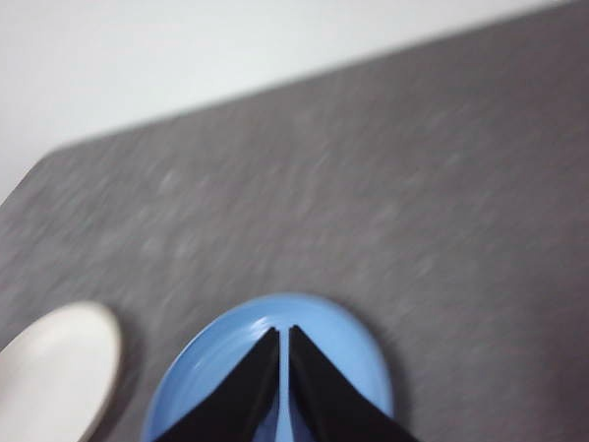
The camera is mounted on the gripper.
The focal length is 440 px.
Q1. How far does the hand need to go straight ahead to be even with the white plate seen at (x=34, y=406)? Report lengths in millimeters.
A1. Approximately 260 millimeters.

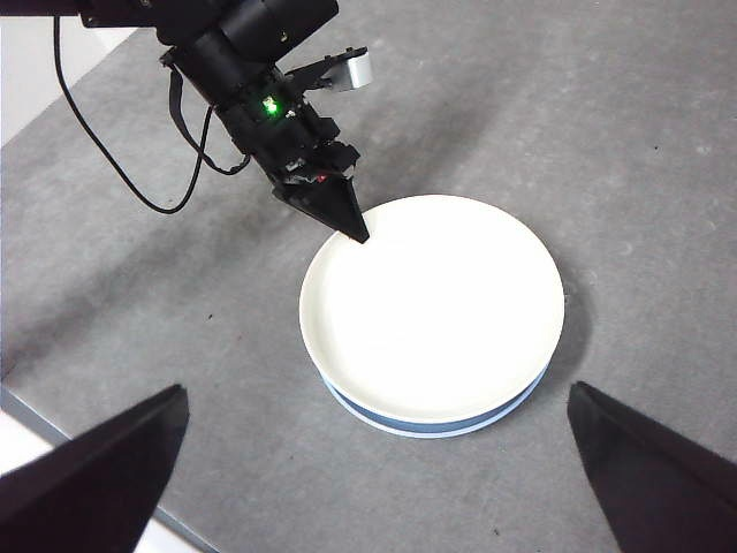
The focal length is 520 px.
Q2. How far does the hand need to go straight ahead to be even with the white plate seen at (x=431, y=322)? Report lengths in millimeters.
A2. Approximately 272 millimeters.

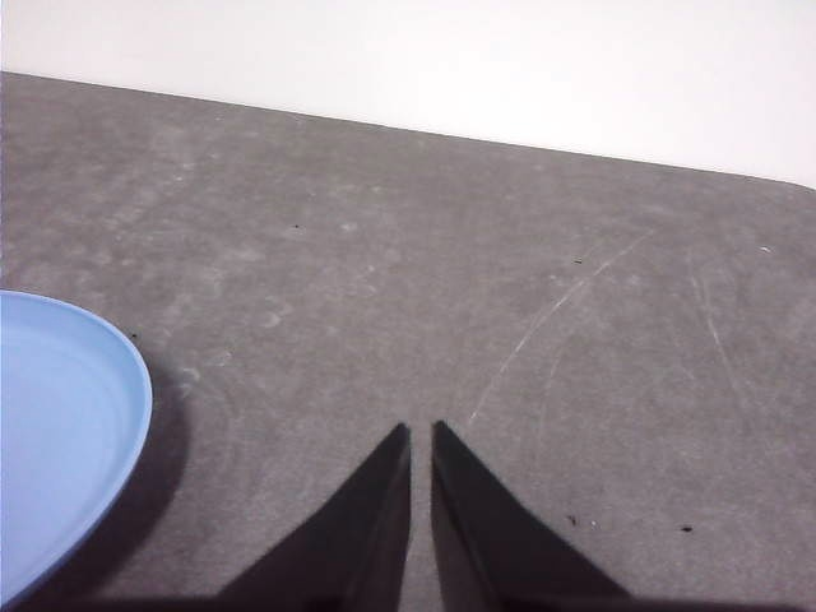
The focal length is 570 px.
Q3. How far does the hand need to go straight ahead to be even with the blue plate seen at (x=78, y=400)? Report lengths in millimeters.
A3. Approximately 127 millimeters.

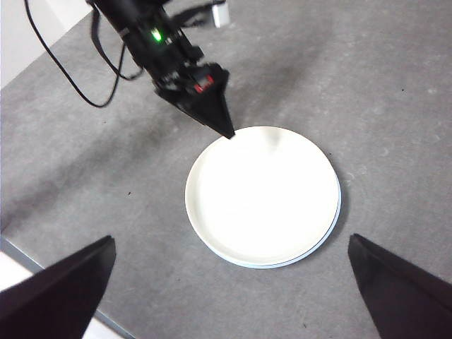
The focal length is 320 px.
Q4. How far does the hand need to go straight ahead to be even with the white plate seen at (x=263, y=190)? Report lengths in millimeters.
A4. Approximately 305 millimeters.

